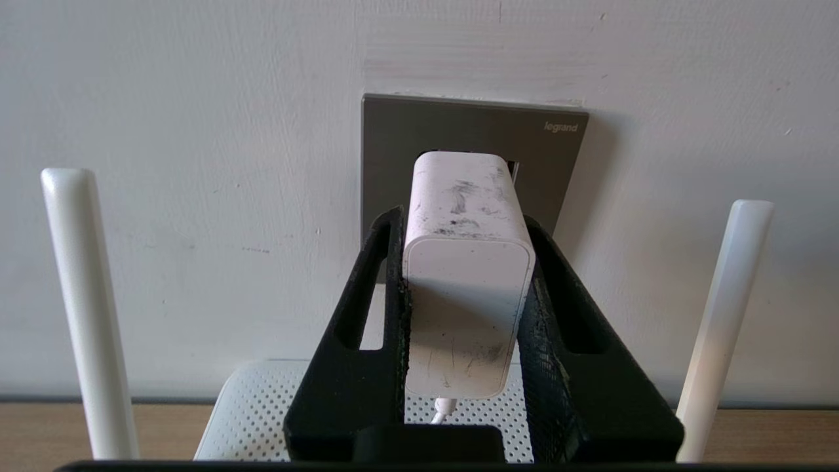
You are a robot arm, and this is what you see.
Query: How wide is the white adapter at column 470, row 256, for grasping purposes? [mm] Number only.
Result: 29
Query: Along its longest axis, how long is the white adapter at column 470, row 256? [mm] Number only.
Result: 70
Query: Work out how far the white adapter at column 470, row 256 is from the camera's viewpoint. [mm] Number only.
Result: 94
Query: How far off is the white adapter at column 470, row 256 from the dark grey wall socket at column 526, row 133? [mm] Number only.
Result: 92
